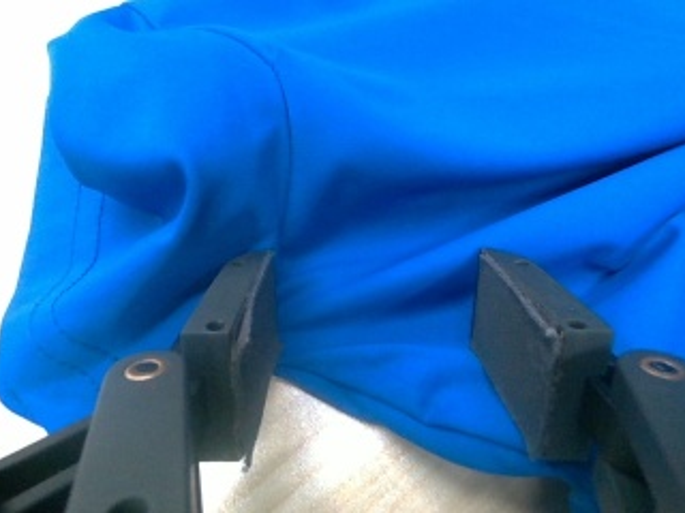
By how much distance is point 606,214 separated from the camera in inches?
4.11

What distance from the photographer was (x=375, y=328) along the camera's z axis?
0.320 ft

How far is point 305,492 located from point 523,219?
0.250 ft

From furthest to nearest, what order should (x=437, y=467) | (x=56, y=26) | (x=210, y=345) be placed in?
(x=56, y=26) → (x=437, y=467) → (x=210, y=345)

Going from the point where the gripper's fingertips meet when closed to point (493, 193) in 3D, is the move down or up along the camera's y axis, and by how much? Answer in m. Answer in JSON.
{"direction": "up", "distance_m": 0.023}

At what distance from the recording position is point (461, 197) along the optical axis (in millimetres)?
109

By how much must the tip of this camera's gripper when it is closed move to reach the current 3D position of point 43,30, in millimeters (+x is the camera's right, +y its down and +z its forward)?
(-114, -88, 49)

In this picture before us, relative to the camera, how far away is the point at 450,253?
101 millimetres

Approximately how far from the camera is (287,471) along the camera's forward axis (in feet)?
0.324

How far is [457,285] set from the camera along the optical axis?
0.100 metres

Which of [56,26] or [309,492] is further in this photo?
[56,26]

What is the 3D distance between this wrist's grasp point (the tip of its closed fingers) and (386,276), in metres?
0.015

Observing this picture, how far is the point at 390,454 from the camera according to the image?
0.098 meters

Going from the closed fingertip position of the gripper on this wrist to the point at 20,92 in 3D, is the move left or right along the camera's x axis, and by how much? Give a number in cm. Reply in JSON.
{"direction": "left", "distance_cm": 11.2}

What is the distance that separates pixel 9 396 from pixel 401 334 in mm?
78

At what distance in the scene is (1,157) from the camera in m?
0.137

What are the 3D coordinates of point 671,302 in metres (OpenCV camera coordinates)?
(0.069, 0.010, 0.099)

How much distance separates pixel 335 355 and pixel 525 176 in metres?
0.063

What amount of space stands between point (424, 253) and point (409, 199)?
1.3 centimetres

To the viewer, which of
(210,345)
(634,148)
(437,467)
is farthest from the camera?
(634,148)

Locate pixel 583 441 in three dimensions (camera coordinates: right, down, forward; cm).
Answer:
(3.7, 2.8, 7.1)

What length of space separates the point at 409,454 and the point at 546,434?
32mm

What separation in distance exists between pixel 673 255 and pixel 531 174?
35 millimetres

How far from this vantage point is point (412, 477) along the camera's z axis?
98 millimetres

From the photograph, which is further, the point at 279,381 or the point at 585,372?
the point at 279,381

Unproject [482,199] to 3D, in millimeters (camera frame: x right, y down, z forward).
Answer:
(33, -13, 110)

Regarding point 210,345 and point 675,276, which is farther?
point 675,276
